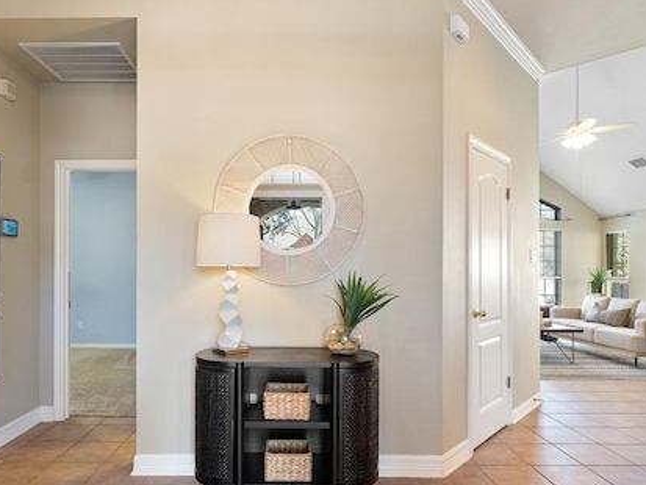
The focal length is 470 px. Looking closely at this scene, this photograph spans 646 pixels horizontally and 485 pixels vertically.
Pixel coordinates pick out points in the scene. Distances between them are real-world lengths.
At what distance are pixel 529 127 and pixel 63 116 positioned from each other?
380cm

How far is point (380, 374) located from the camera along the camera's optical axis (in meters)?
2.72

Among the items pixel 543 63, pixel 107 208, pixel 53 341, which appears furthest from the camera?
pixel 107 208

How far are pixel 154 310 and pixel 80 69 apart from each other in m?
1.98

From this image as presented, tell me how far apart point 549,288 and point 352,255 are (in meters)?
9.16

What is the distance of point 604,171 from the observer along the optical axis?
880cm

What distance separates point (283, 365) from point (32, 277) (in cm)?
231

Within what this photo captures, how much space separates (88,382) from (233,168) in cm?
345

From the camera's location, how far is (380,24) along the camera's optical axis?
9.36 feet

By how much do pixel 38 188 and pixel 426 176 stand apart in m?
2.88

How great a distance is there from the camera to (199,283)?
8.77 feet

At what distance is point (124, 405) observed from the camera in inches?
154

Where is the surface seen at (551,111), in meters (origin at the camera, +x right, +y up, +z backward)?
(3.52, 2.01, -7.86)

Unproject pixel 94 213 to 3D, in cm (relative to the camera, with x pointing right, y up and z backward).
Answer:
(-367, 46, -728)

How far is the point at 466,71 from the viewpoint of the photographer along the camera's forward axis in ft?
10.6

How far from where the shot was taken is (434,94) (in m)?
2.85

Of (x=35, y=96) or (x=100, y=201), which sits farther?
(x=100, y=201)

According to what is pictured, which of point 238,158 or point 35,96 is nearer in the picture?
point 238,158

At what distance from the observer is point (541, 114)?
8.03 meters

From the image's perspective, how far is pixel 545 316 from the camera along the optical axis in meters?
8.82

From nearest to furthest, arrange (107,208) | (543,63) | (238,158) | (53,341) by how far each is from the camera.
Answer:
1. (238,158)
2. (53,341)
3. (543,63)
4. (107,208)

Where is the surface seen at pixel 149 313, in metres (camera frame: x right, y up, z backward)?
(-1.01, -0.42, -2.63)

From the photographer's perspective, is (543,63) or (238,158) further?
(543,63)
